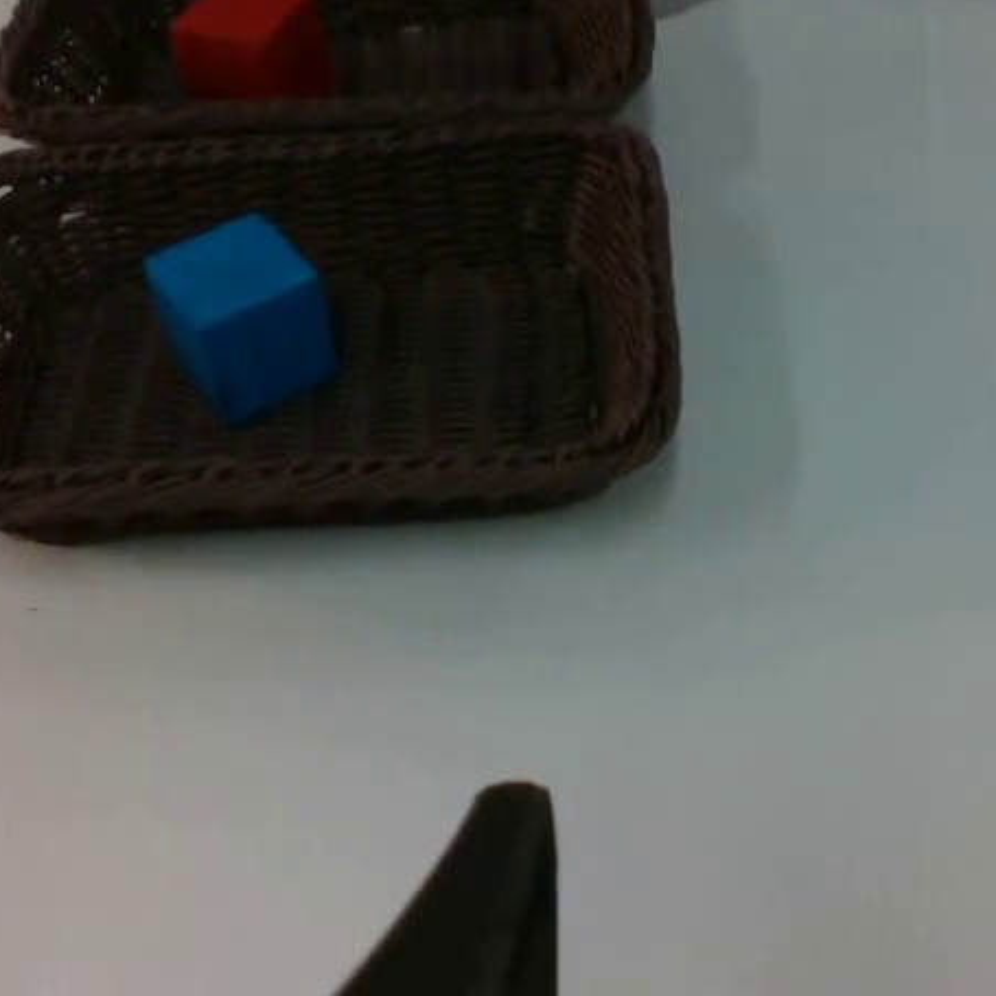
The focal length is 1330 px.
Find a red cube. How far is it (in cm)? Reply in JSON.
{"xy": [250, 38], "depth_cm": 60.4}
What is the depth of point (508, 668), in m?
0.465
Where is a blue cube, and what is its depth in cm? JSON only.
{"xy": [239, 314], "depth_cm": 49.6}
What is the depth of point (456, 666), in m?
0.467
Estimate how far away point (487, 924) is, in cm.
8.8
